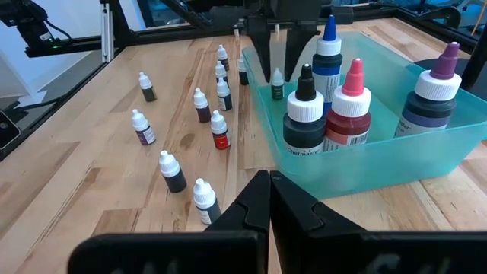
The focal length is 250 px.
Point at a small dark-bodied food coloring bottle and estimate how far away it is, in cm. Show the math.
Pixel: (146, 135)
Edge pixels: (133, 109), (150, 143)
Apparent size = sqrt((150 - 133)**2 + (143 - 109)**2) = 38 px
Real size ~ 4.7 cm
Distance from the camera = focal length * real size / apparent size = 250 * 4.7 / 38 = 30.9 cm
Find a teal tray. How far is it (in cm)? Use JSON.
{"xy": [393, 160], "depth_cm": 20.5}
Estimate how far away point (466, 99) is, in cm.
20.5
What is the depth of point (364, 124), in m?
0.190
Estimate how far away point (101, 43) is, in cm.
60.6
